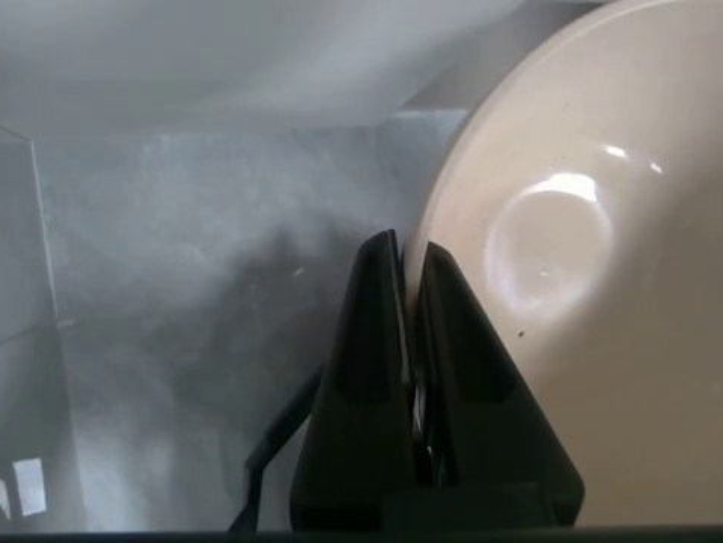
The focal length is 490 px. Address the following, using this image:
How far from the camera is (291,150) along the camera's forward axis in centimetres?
68.9

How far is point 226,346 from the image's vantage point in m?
0.683

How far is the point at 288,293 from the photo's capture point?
700 millimetres

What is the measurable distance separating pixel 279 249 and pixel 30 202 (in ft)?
0.988

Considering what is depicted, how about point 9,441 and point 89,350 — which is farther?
point 89,350

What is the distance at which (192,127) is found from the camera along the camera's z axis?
568 millimetres

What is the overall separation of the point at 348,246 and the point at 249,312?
0.170m

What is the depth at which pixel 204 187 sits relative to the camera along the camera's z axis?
660 mm

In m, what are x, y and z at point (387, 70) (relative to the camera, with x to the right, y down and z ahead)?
(0.023, -0.173, 0.423)

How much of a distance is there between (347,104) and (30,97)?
11.36 inches

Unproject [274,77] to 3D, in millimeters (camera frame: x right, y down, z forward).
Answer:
(-74, -165, 421)

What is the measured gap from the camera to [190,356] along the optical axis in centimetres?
67.3

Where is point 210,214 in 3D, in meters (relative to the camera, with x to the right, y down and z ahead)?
(-0.204, -0.076, 0.666)

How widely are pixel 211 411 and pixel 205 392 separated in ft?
0.092

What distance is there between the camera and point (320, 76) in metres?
0.426

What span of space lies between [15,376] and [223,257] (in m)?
0.270

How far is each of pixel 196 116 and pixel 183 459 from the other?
46.2cm

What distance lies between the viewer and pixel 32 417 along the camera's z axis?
54.3 cm

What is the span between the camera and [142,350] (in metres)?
0.657

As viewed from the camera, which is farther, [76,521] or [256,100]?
[76,521]
